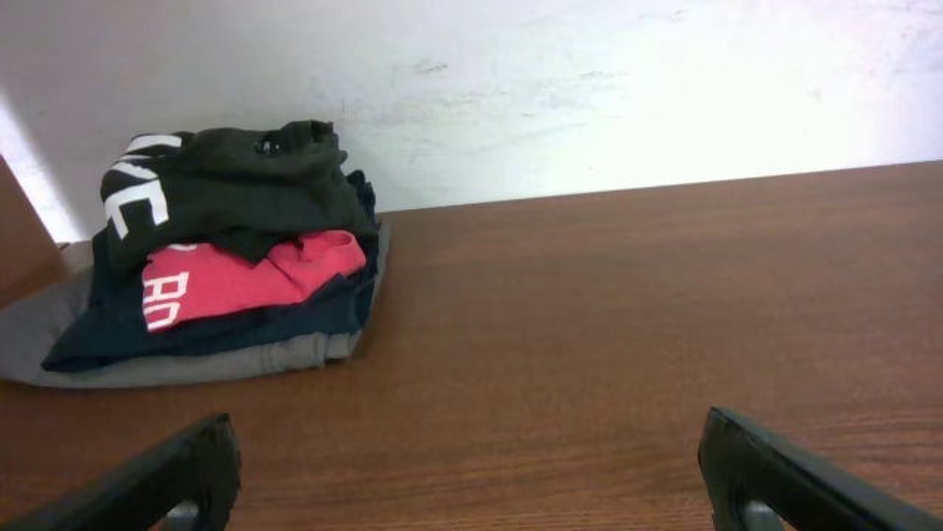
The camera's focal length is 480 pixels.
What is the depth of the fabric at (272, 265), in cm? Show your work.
Actual size ~ 15.9 cm
Endpoints: (145, 292), (360, 248)
Size in pixels = sqrt((360 - 145)**2 + (292 - 248)**2) = 219 px
Distance from the camera = focal length * actual size / size in pixels = 480 * 15.9 / 219 = 34.8 cm
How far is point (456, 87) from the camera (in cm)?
55.2
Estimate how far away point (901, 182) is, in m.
0.563
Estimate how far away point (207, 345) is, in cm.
36.0
